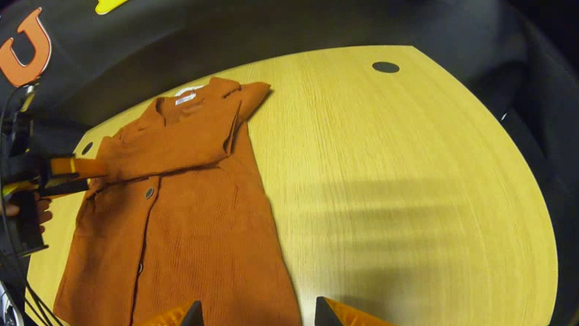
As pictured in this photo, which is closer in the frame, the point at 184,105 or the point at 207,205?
the point at 207,205

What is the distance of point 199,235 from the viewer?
0.820 feet

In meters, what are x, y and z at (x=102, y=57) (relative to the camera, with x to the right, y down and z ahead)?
(-0.444, -0.344, 0.406)

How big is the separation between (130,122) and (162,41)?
254 millimetres

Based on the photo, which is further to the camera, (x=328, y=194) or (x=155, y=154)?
(x=155, y=154)

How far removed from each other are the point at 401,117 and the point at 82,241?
60.2 cm

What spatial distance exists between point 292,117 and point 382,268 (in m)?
0.273

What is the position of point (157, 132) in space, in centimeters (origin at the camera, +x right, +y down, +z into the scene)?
(-26.7, -8.2, 43.4)

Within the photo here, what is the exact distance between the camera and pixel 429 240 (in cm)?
19.6

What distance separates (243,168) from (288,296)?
0.190m

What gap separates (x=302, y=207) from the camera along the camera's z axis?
256mm

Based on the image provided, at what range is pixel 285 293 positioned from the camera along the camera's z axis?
7.36 inches

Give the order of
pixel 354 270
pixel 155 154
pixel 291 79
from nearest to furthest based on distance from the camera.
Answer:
pixel 354 270, pixel 155 154, pixel 291 79

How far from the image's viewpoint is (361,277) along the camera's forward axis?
18.9 cm

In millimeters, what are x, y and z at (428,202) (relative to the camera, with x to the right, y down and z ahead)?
(152, 40, 223)

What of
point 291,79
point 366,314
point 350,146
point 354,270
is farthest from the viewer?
point 291,79

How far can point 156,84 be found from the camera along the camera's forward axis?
57.2cm

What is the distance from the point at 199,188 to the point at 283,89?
0.262m

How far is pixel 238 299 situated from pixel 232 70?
57.6cm

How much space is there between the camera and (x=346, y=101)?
0.368 m

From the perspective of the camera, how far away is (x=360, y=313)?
104 mm

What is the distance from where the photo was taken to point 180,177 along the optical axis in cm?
32.7
